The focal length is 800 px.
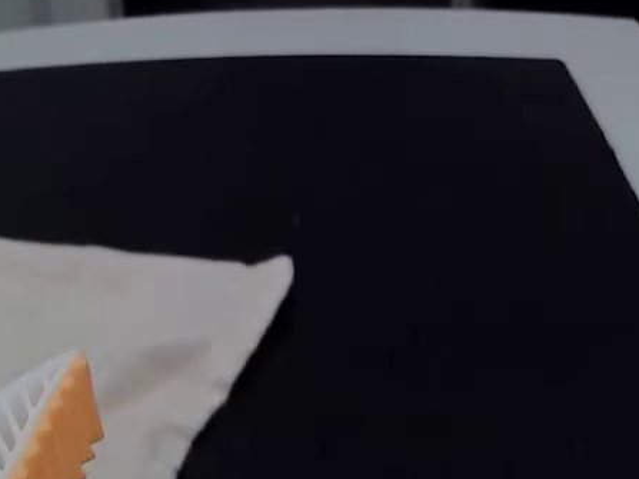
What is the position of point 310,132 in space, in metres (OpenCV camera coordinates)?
(-0.008, -0.092, 0.674)

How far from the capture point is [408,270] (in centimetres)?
48.6

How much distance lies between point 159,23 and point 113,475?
84.1cm

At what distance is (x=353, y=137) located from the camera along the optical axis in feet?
2.171

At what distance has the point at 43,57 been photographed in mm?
951

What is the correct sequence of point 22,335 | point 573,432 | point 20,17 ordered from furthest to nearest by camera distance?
1. point 20,17
2. point 22,335
3. point 573,432

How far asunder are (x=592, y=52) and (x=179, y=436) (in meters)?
0.747

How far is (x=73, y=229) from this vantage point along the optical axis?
54.2cm

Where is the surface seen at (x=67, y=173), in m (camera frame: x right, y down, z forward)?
(-0.209, -0.054, 0.622)

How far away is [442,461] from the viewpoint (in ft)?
1.148

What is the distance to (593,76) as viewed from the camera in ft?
2.698

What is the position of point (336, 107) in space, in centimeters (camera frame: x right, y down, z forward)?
(1.5, -12.0, 72.0)

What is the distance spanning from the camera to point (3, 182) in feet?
2.020

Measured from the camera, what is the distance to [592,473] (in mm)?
335

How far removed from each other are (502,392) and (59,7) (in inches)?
145.16

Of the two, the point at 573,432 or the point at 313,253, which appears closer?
the point at 573,432

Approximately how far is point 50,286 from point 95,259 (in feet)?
0.125

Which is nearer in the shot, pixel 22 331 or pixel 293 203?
pixel 22 331

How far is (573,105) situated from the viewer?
2.386ft

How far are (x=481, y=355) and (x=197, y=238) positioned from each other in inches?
8.34

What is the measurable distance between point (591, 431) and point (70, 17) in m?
3.706

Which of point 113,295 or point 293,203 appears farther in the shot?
point 293,203

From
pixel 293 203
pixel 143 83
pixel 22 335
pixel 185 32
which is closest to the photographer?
pixel 22 335
